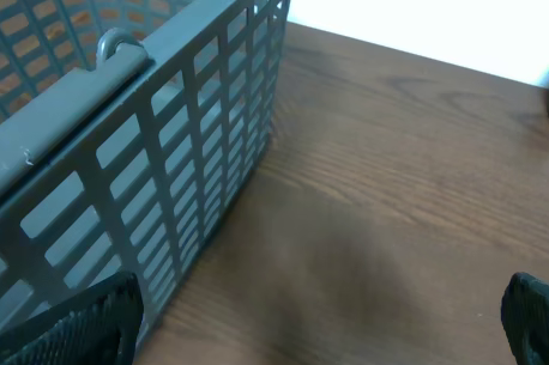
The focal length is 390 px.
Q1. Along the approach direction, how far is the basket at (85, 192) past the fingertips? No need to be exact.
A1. 6 cm

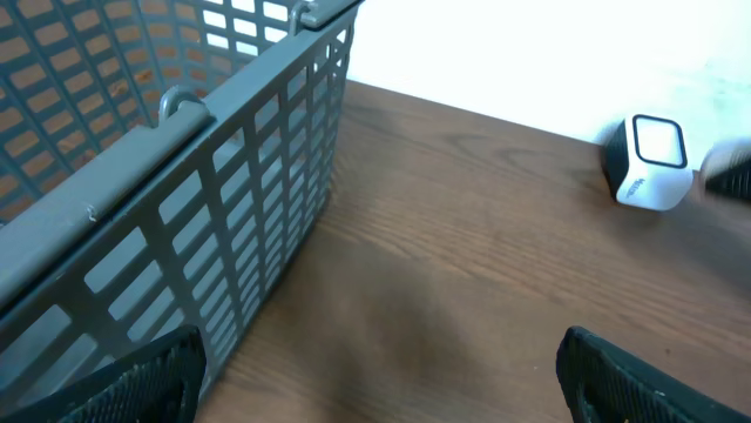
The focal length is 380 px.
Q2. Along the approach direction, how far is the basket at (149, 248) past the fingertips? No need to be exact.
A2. 6 cm

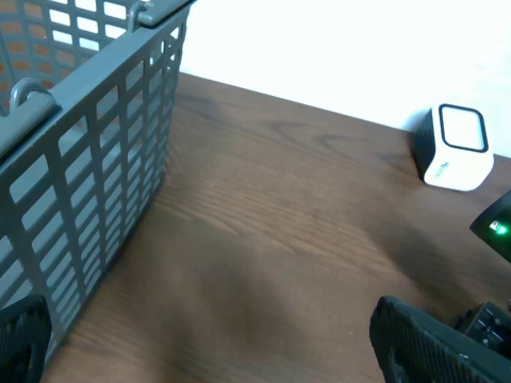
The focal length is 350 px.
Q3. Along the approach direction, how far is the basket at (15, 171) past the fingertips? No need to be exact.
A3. 5 cm

